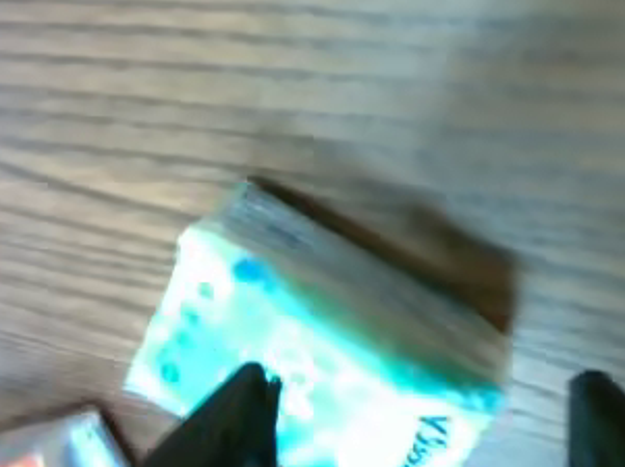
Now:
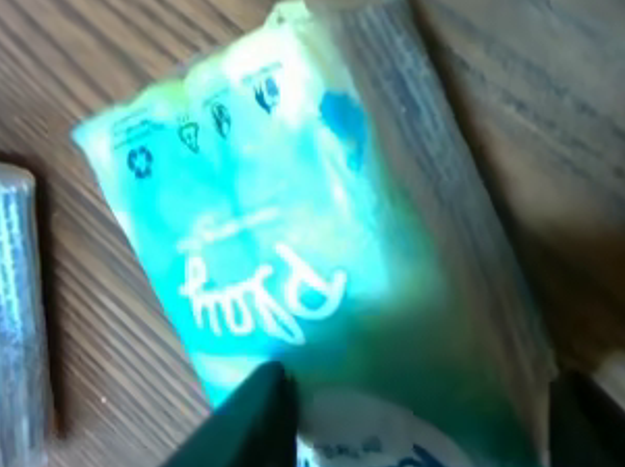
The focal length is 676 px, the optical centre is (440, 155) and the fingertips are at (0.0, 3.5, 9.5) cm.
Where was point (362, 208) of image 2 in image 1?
[289, 309]
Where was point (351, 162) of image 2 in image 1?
[267, 289]
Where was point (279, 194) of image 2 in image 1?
[245, 333]
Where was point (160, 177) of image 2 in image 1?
[184, 372]
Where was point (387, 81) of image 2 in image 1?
[265, 236]
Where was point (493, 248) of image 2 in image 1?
[386, 277]
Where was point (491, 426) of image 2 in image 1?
[441, 374]
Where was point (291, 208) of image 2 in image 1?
[256, 336]
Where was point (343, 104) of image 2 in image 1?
[246, 264]
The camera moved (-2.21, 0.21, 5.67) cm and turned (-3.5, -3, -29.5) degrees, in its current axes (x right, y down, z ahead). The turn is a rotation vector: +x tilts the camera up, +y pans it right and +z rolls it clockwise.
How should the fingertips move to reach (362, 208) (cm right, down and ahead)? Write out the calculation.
Match in image 1: (289, 309)
Lens distortion: small
Without the rotation = (289, 309) rotated by (3.5, 3, 29.5) degrees = (281, 183)
Shift in x = 281 - 362 = -81 px
Pixels from centre = 281 - 440 = -159 px
Depth = (focal length · move right - pixels from centre · move ahead) / shift = (676 · (-2.21) - (-159) · 5.67) / (-81) = (-1493.96 - (-901.53)) / (-81) = -592.43 / (-81) = 7.3 cm
Right of the camera = (x - centre x) · depth / focal length = (362 - 440) · 7.3 / 676 = -0.8 cm
Down from the camera = (y - centre y) · depth / focal length = (208 - 155) · 7.3 / 676 = 0.6 cm
From the fingertips = (right, down, depth) - fingertips = (-0.8, 0.6, 7.3) - (0.0, 3.5, 9.5) = (-0.8, -2.9, -2.2) cm
If I closed now, would that point be between the fingertips? no
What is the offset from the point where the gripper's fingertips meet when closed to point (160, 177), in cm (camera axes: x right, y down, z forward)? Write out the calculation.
Match in image 1: (184, 372)
Lens distortion: small
Without the rotation = (184, 372) rotated by (3.5, 3, 29.5) degrees = (164, 186)
Shift in y = 186 - 177 = 9 px, too small to triangulate
Depth ≈ 9.1 cm
Right of the camera = (x - centre x) · depth / focal length = (160 - 440) · 9.1 / 676 = -3.8 cm
Down from the camera = (y - centre y) · depth / focal length = (177 - 155) · 9.1 / 676 = 0.3 cm
From the fingertips = (right, down, depth) - fingertips = (-3.8, 0.3, 9.1) - (0.0, 3.5, 9.5) = (-3.8, -3.2, -0.4) cm
If I closed now, would that point be between the fingertips? no
